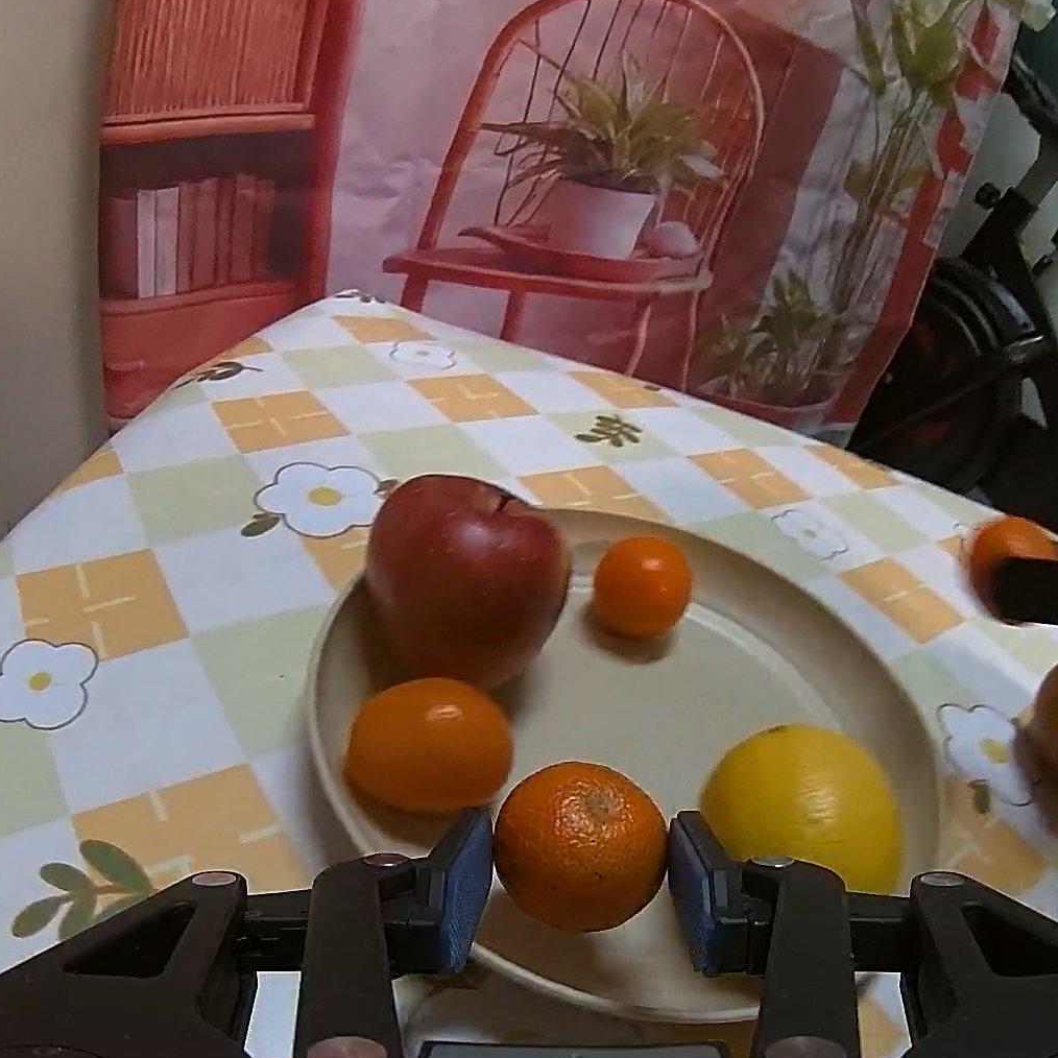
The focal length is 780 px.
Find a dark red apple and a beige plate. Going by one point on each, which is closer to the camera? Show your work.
Dark red apple: pixel (466, 571), depth: about 20.1 cm
Beige plate: pixel (756, 655), depth: about 29.1 cm
Comparison: 20.1 < 29.1
Closer: dark red apple
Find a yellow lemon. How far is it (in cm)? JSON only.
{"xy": [797, 792], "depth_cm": 17.5}
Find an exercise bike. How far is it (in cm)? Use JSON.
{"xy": [947, 415], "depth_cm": 130.8}
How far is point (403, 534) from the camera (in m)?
0.21
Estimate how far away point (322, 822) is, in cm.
20.1
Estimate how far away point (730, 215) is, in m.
0.89
